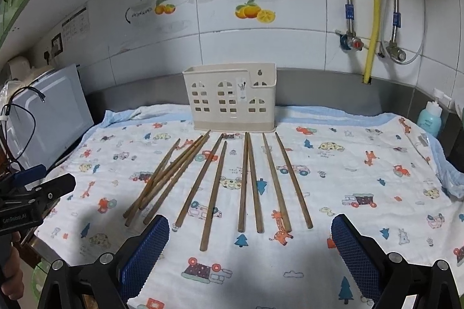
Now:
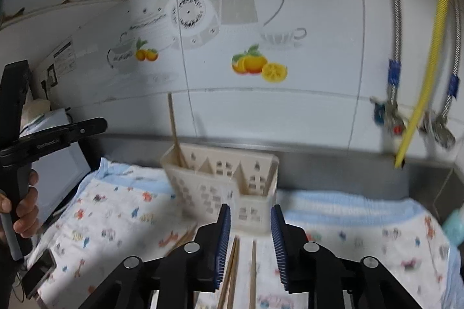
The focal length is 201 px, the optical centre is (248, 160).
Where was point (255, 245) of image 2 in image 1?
[264, 135]
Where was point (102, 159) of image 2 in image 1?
[107, 111]
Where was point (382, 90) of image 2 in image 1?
[343, 25]
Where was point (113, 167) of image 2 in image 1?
[118, 114]
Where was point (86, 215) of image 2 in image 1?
[94, 152]
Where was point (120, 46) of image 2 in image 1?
[140, 4]
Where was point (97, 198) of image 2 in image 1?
[104, 138]
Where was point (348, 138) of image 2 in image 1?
[323, 61]
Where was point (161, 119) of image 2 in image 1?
[173, 60]
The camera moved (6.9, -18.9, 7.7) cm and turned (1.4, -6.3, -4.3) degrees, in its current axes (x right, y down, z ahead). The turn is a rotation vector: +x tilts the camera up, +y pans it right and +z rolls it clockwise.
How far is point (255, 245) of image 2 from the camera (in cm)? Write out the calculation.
Match in image 1: (264, 135)
Lens distortion: too large to triangulate
Depth by eye: about 33.9 cm
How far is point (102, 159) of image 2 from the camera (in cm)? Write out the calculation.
Match in image 1: (107, 111)
Lens distortion: too large to triangulate
Depth by eye: about 53.9 cm
